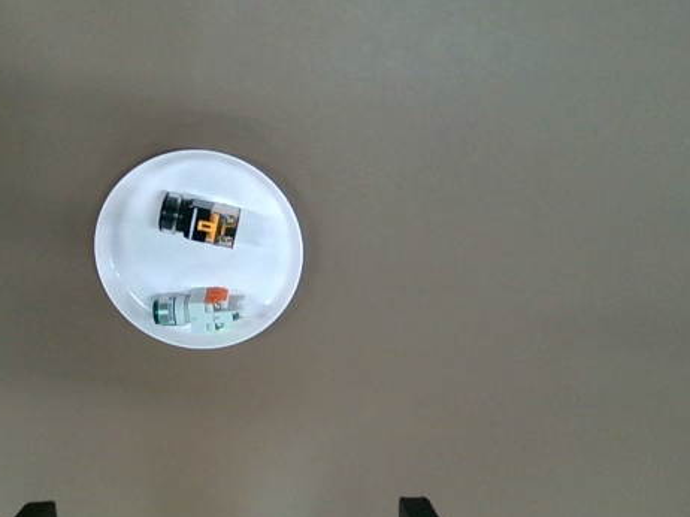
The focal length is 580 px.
The plate at (145, 263) has a width of 18.5 cm.
